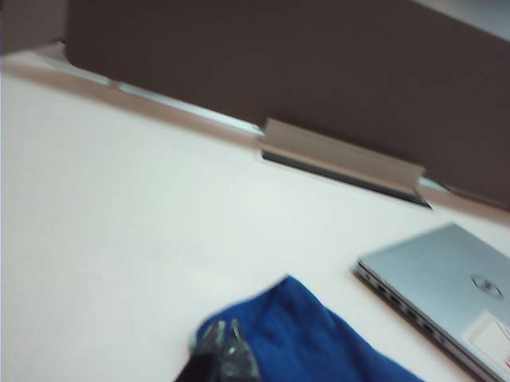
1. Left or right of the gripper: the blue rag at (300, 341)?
Right.
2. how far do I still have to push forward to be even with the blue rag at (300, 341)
5.7 in.
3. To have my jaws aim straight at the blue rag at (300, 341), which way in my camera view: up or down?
Down.
